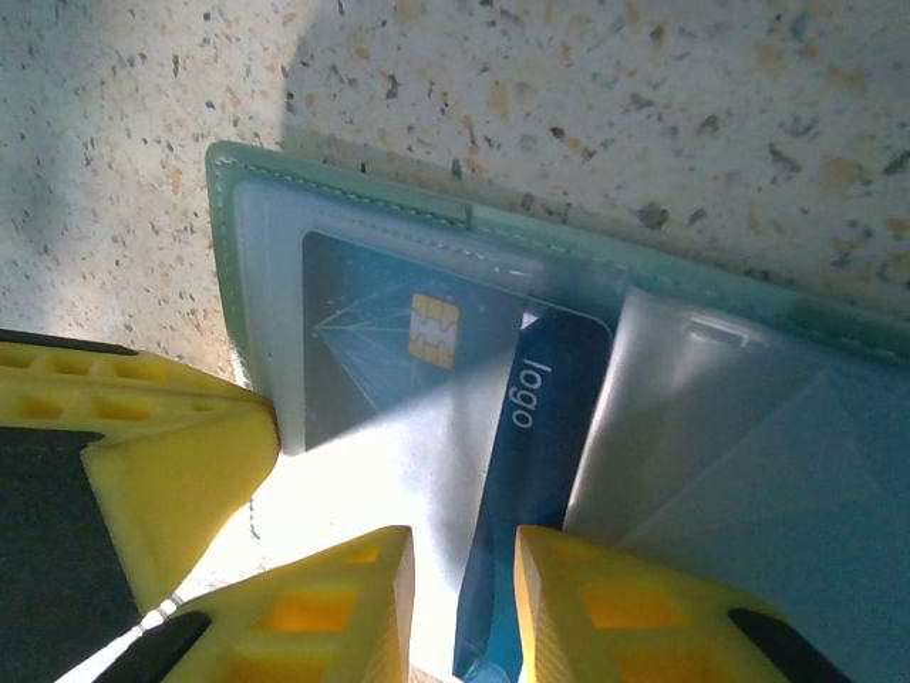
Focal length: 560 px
What's the vertical direction in the image for the gripper to approach the gold chip?
up
Judging by the picture, is the dark blue card right of the gripper or left of it?
right
Would the fingertips undershoot the level of the gold chip were the gripper moved 1 inch forward along its axis? (Y/N)
N
